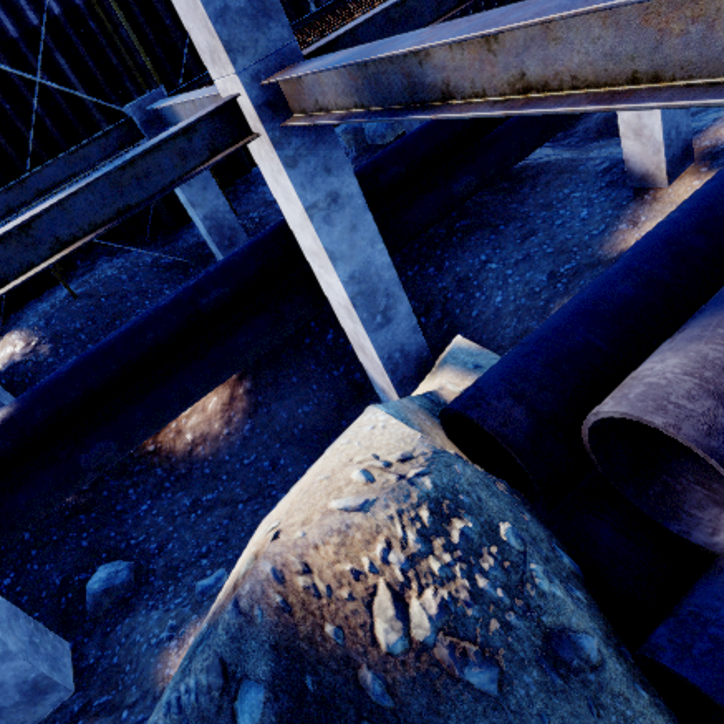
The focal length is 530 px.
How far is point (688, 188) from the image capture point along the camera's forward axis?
7.42 metres

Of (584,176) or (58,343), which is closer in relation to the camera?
(584,176)

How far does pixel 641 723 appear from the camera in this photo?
109 inches

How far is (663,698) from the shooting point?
3.21 metres

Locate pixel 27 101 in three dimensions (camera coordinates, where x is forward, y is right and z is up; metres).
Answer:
(10.52, -7.21, 5.60)

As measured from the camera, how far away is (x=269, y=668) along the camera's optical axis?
6.76ft

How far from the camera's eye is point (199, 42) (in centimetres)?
418

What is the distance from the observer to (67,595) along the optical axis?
7.14 metres

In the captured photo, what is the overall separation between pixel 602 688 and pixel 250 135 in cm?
450

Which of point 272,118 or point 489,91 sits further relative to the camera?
point 272,118

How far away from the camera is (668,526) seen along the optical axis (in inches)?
131

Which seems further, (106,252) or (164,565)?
(106,252)

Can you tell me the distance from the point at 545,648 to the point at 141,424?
18.3 ft

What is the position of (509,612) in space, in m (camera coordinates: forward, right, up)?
(2.56, 0.66, -1.13)

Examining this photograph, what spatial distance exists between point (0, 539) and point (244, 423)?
3.52 metres

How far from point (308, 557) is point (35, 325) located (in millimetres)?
10995

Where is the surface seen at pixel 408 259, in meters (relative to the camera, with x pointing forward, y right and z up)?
(8.74, 0.73, 1.73)

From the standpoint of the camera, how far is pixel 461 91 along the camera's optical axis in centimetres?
274

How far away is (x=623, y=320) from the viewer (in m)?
3.83

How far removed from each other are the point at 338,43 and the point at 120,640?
276 inches

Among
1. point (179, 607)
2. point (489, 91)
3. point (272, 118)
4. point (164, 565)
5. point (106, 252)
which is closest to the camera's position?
point (489, 91)

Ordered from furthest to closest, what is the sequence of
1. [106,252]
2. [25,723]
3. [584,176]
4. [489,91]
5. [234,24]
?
[106,252]
[584,176]
[25,723]
[234,24]
[489,91]

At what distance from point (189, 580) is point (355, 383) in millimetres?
3586
